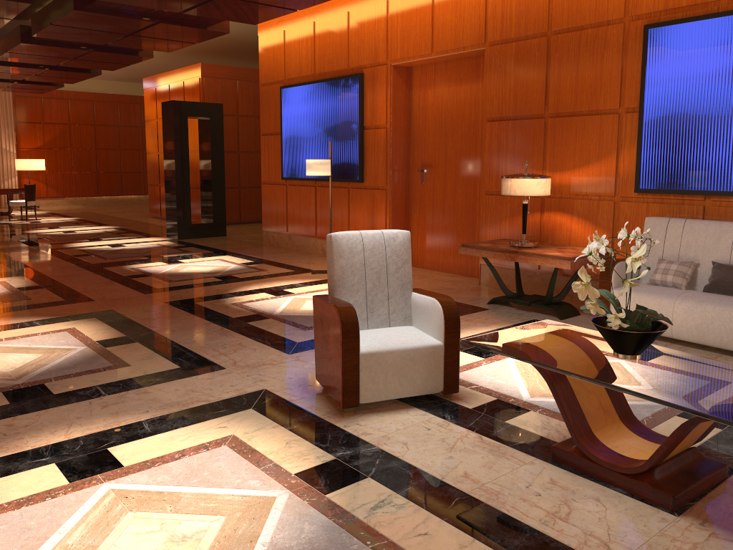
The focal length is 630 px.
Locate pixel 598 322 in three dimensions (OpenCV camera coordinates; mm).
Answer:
(1116, 352, 3057)

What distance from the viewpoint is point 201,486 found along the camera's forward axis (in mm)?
2738

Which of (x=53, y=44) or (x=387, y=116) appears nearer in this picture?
(x=387, y=116)

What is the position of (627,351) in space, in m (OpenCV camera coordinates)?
(1.19, 0.46, 2.90)

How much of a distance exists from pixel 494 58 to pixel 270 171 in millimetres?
4769

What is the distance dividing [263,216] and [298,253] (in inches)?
53.0

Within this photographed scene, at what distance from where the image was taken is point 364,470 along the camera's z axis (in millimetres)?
2889

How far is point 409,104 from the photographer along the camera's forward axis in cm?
836

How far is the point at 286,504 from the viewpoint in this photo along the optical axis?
2595mm

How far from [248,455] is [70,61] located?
11229 mm

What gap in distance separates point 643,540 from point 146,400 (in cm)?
271

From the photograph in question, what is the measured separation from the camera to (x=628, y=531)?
241 cm

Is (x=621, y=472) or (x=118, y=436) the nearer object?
(x=621, y=472)

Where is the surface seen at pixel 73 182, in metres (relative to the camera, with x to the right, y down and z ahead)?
(-9.79, -2.25, 21.19)

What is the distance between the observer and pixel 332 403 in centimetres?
369

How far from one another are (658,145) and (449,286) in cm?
271

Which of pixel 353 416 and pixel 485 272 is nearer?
pixel 353 416

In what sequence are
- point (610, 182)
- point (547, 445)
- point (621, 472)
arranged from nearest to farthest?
point (621, 472)
point (547, 445)
point (610, 182)

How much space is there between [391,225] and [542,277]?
238cm

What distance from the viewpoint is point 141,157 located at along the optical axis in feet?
73.9

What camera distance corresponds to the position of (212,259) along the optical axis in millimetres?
9217

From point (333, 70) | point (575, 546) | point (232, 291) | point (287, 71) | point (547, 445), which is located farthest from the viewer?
point (287, 71)

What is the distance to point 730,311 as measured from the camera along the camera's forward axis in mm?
4531
